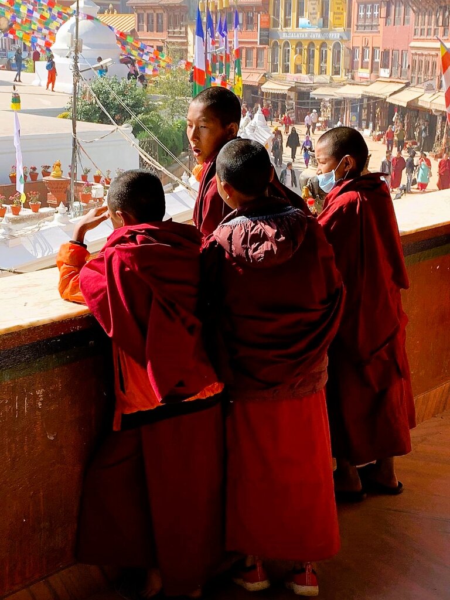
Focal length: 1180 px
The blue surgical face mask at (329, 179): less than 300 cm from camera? No.
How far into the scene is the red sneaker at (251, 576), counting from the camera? 356 cm.
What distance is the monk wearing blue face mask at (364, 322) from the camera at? 386 cm.
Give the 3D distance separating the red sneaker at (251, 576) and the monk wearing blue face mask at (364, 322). 90 cm.
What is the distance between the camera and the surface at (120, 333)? 324 cm.
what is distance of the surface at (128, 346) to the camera 326 cm.
